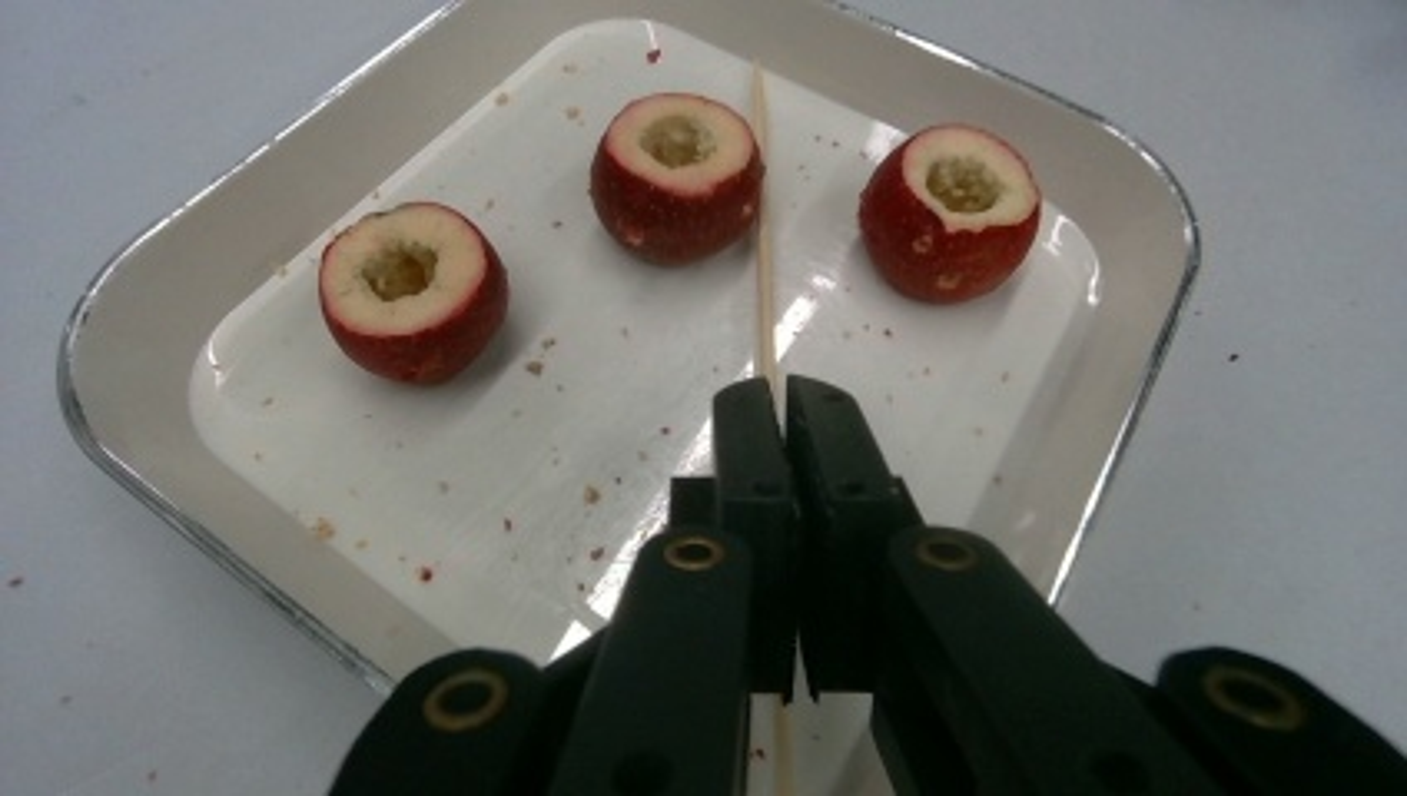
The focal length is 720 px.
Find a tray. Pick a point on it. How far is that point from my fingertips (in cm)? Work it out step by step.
Where the fingertips would meet: pixel (765, 446), depth ≈ 11.4 cm
Tray: pixel (433, 515), depth ≈ 11.5 cm
Forward = object depth − fingertip depth = 11.5 − 11.4 = 0.1 cm
Right of the fingertips ≈ -5.3 cm
Down from the fingertips ≈ 1.1 cm
Total distance = √(forward² + right² + down²) = √(0.1² + (-5.3)² + 1.1²) = 5.4 cm
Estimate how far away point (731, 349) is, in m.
0.13
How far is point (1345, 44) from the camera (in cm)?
18.0
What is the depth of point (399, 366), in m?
0.11
